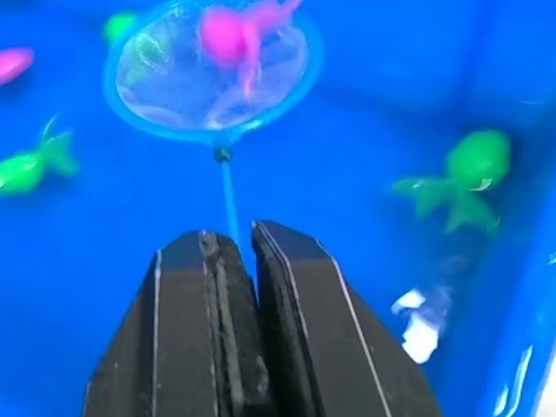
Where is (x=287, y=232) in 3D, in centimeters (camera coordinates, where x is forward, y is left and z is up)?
(8.5, -0.1, -0.3)

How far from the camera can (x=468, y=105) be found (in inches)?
8.27

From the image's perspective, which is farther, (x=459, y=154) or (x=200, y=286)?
(x=459, y=154)

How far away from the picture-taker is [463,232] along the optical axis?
0.200 m

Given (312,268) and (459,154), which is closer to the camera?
(312,268)

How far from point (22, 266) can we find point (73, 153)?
0.051 metres

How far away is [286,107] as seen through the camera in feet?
0.551

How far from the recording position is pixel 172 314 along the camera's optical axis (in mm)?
66

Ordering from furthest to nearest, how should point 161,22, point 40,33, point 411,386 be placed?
point 40,33 → point 161,22 → point 411,386

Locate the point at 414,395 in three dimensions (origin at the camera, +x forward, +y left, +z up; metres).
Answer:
(0.063, -0.014, -0.019)

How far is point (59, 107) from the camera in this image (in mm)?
244

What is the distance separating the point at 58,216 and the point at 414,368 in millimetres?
185

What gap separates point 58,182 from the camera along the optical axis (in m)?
0.227

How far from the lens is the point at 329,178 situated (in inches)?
8.40

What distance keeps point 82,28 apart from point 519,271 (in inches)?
8.49

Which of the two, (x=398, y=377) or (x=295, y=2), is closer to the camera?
(x=398, y=377)

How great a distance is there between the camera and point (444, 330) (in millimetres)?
189

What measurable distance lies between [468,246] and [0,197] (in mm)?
180

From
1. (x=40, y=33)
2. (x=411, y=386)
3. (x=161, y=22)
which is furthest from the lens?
(x=40, y=33)

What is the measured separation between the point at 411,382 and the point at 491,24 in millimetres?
152

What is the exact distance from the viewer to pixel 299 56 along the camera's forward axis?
0.183m

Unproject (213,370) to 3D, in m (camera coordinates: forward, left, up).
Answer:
(0.060, 0.007, -0.017)

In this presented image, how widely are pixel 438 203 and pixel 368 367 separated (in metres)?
0.149
